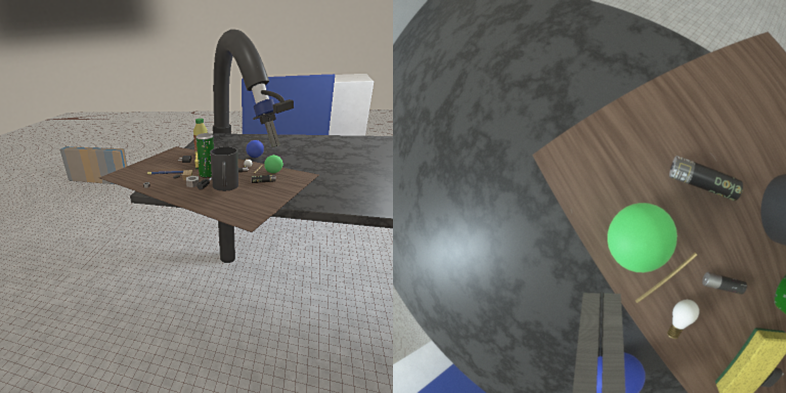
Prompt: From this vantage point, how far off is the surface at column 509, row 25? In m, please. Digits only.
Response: 0.234

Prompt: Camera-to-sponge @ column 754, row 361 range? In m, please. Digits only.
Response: 0.131

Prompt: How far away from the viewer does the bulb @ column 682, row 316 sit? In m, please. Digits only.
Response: 0.157

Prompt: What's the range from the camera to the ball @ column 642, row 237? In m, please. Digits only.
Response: 0.136

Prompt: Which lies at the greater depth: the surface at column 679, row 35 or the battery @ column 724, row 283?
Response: surface at column 679, row 35

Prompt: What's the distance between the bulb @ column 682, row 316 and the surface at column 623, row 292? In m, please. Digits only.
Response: 0.065

